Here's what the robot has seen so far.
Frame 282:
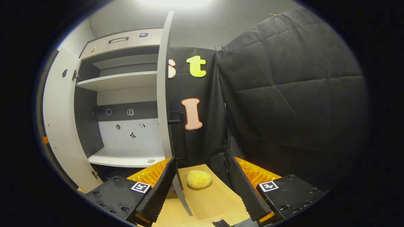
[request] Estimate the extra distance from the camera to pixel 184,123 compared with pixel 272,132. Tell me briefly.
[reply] Approximately 14.4 in.
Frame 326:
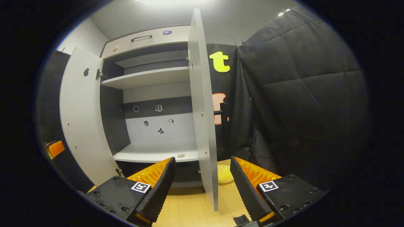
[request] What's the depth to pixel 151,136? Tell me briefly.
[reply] Somewhere near 24.5 in.
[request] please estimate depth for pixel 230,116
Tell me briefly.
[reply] Pixel 230,116 sits about 39.7 in away.
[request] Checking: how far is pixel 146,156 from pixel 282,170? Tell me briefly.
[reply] 37.5 in or so.
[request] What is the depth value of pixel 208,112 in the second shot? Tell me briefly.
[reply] 7.3 in or so.
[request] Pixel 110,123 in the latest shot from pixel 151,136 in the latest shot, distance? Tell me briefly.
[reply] Just about 10.9 in.
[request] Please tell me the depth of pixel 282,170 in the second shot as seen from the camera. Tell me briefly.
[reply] Somewhere near 22.9 in.
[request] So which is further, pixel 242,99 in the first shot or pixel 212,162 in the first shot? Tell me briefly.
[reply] Pixel 212,162 in the first shot sits farther back.
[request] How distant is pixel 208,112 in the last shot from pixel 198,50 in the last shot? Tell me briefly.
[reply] Looks like 5.4 in.
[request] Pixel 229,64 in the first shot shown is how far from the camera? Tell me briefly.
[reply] Pixel 229,64 in the first shot shown sits about 34.0 in away.
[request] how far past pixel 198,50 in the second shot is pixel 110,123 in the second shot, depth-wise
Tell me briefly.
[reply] My estimate is 9.0 in.
